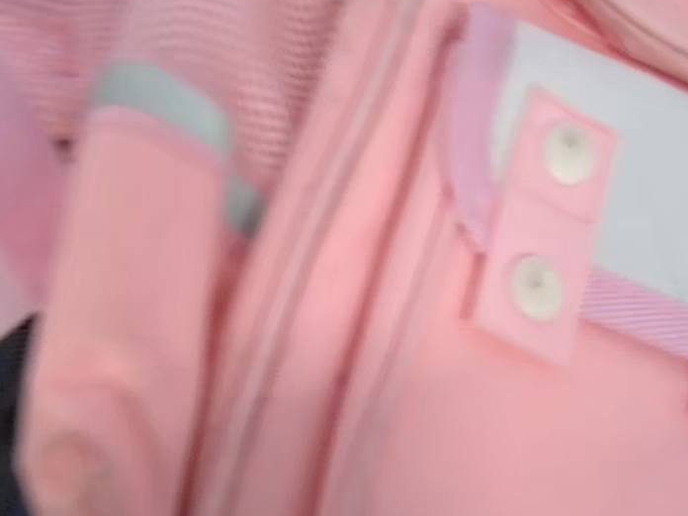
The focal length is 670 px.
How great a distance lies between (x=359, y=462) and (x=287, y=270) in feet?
0.140

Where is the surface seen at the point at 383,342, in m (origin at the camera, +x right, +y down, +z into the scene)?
(0.008, 0.018, 0.153)

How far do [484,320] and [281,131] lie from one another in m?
0.063

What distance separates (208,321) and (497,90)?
88 millimetres

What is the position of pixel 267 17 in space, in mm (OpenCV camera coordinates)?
(-21, -55, 173)

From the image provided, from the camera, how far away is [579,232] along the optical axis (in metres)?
0.173

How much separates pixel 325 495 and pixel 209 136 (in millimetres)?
78

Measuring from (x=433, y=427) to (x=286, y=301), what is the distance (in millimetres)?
44

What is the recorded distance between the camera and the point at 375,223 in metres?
0.160

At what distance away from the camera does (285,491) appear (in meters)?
0.142

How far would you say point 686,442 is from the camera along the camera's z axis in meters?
0.171

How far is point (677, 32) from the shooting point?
196mm

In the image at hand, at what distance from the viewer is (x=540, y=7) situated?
0.647 feet

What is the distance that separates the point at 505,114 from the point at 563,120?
0.015 meters

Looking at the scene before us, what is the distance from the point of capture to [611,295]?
172 mm

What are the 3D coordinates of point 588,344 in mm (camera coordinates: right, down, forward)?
(56, 20, 172)

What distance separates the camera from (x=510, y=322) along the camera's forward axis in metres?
0.161

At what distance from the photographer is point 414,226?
161 mm
